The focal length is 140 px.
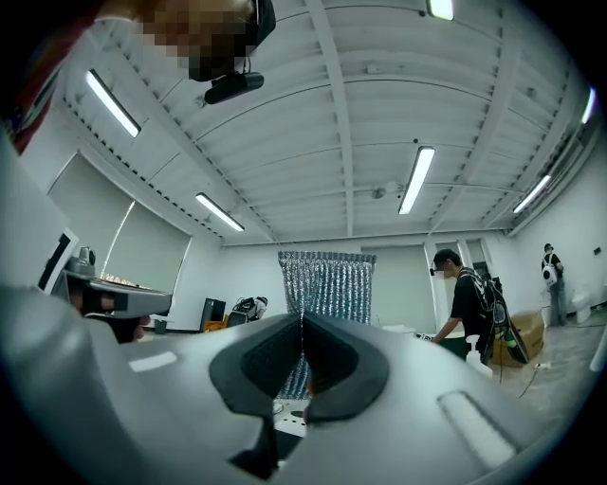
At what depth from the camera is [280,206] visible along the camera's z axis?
8.494ft

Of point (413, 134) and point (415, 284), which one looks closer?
point (413, 134)

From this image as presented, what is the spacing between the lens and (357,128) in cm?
123.5

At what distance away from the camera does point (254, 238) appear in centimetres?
375.4

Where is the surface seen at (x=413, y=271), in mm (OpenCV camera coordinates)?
(2306, 599, 2577)

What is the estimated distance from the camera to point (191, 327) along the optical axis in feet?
9.08

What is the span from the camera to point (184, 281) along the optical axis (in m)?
2.88

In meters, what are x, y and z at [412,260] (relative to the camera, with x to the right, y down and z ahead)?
(2.345, 0.387, 2.669)

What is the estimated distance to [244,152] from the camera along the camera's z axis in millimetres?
1567

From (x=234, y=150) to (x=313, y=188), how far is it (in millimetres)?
1246

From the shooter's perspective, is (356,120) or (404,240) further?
(404,240)

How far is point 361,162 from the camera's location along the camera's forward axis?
1.62 metres

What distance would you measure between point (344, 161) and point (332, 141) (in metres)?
0.27

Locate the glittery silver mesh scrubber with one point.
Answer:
(322, 279)

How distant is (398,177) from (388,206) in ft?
2.25

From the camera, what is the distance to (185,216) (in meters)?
2.93

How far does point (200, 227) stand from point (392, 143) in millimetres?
4439

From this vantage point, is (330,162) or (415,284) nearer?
(330,162)
